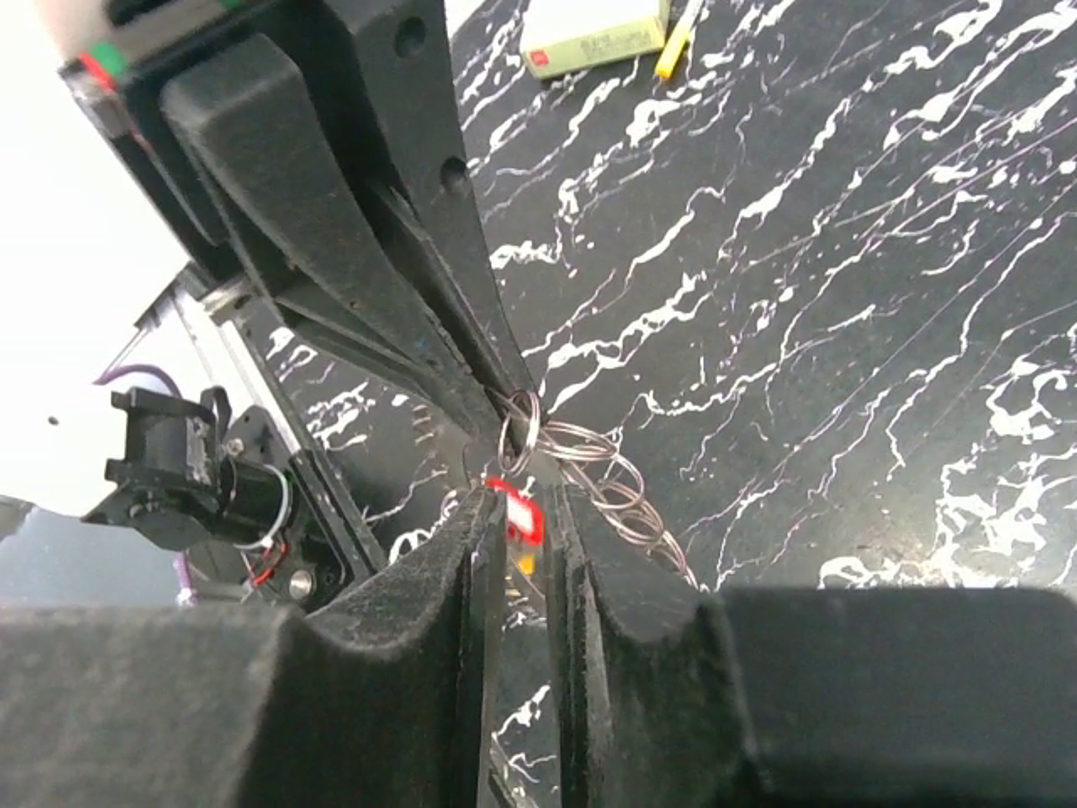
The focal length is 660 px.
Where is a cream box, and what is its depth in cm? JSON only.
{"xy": [588, 34], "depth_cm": 49.7}
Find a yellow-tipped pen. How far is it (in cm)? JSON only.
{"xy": [677, 41], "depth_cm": 48.7}
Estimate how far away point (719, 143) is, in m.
0.451
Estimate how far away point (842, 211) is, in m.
0.395
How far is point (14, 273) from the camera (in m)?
0.597
